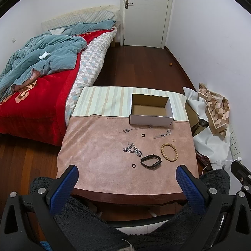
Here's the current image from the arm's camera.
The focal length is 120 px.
The distance from the spot at [170, 90] to the pink-covered table near [94, 154] is 48.7 in.
The actual distance between the spot at [34, 120] and the spot at [48, 72] is close to 15.4 in.
Relative to the camera, the pink-covered table near [94, 154] sits at a depth of 17.3 in.
The spot at [128, 71] lies at a distance from the spot at [77, 123] of about 49.8 in.
Of the spot at [151, 159] and the spot at [48, 72], the one nearer the lens is the spot at [151, 159].
